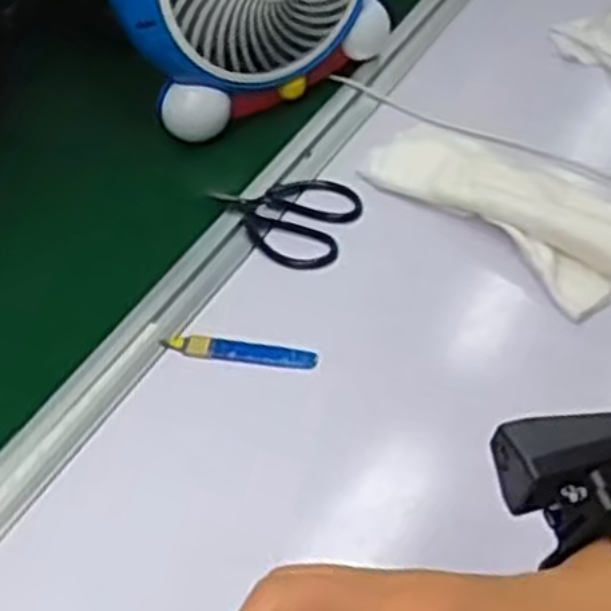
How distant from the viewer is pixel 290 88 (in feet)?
2.531

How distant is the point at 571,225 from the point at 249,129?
0.281 metres

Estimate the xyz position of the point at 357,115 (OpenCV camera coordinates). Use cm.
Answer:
(4.3, -15.7, 77.9)

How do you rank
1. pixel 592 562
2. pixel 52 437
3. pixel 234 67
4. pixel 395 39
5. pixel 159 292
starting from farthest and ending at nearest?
pixel 395 39, pixel 234 67, pixel 159 292, pixel 52 437, pixel 592 562

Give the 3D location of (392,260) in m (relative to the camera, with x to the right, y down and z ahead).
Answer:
(0.060, -0.032, 0.664)

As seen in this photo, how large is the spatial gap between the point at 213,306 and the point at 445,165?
0.193 metres

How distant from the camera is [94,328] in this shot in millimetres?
1136

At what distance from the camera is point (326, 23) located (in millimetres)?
759

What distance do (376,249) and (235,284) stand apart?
0.328 ft

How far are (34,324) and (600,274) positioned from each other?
692mm

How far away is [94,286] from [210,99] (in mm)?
433

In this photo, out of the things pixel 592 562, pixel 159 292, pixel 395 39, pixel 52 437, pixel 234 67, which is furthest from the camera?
pixel 395 39

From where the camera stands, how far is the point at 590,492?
366 millimetres

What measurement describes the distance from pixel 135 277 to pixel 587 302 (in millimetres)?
633

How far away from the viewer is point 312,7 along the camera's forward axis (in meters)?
0.740

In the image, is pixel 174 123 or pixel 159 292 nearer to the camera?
pixel 159 292

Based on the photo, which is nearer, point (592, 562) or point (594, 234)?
point (592, 562)

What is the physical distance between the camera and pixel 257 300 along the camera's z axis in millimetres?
647

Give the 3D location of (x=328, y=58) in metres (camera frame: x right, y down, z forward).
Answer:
(0.019, -0.206, 0.779)

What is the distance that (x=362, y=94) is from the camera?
778 mm

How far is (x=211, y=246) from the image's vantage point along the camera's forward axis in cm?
68.5

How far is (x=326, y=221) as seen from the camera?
0.681 metres

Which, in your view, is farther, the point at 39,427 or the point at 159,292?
the point at 159,292
